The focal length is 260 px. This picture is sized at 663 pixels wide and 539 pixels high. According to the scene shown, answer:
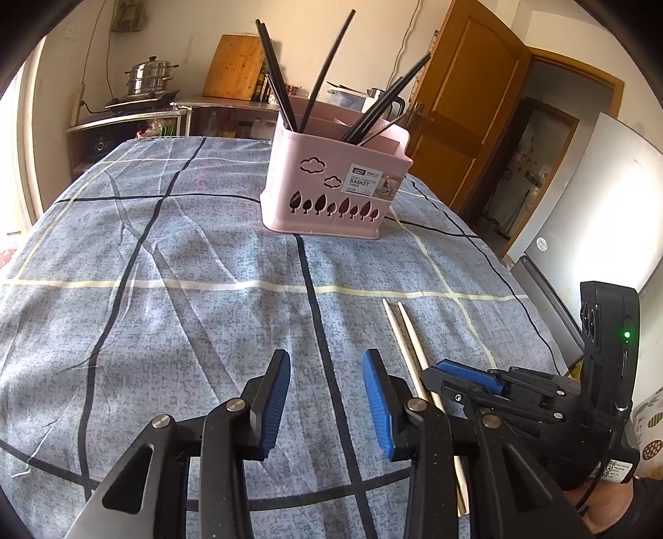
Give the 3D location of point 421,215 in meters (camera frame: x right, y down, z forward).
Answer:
(0.166, -0.133, 0.421)

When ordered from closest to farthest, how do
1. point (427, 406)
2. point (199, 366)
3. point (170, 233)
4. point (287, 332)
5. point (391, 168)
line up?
point (427, 406)
point (199, 366)
point (287, 332)
point (170, 233)
point (391, 168)

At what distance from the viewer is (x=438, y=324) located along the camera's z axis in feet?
0.759

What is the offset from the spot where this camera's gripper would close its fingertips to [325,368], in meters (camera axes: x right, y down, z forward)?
(-0.001, 0.019, 0.039)

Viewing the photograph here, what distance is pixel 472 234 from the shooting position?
44.3 centimetres

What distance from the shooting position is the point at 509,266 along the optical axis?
212.5 cm

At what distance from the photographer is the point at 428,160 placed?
1.401 metres

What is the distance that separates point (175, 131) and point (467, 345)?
1.370 m

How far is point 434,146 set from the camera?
1.330 metres

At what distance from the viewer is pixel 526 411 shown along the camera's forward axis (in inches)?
4.00

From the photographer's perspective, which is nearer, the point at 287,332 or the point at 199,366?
the point at 199,366

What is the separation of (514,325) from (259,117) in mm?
1551

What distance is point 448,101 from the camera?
109.0 centimetres

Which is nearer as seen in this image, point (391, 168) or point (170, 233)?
point (170, 233)

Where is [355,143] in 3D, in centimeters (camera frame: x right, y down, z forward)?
(2.7, -14.7, 22.4)

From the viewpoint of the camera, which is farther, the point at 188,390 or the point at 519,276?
the point at 519,276

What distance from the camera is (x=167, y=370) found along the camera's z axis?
13.0cm

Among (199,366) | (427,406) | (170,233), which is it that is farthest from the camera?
(170,233)

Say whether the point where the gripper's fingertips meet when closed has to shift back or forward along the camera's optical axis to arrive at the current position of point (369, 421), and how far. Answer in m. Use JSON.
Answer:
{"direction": "forward", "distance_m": 0.019}

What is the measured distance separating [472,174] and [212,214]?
1918mm

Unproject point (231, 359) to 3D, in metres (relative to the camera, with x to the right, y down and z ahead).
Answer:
(-0.063, 0.045, 0.152)

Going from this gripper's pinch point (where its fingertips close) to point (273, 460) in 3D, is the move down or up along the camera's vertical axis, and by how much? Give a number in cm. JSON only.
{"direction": "down", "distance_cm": 5.9}

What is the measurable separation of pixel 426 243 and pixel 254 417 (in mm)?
329

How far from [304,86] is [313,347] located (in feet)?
5.448

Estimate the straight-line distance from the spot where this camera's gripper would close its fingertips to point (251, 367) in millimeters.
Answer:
56

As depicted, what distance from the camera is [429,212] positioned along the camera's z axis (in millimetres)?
449

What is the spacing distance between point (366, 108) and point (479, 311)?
49.21 inches
